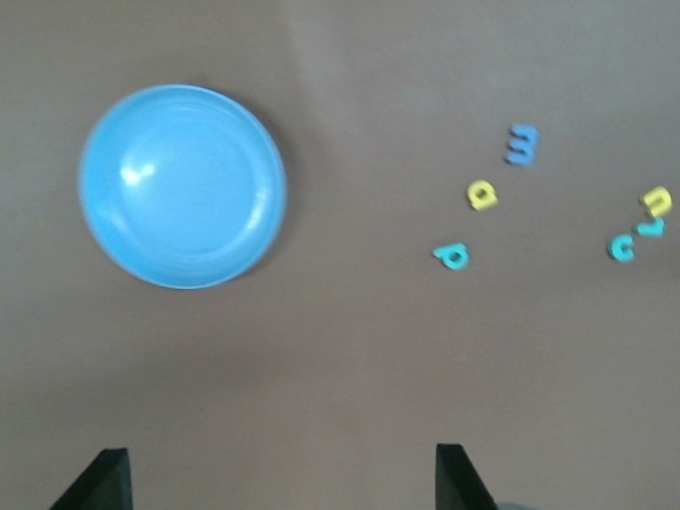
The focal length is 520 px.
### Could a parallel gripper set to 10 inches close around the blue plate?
Yes

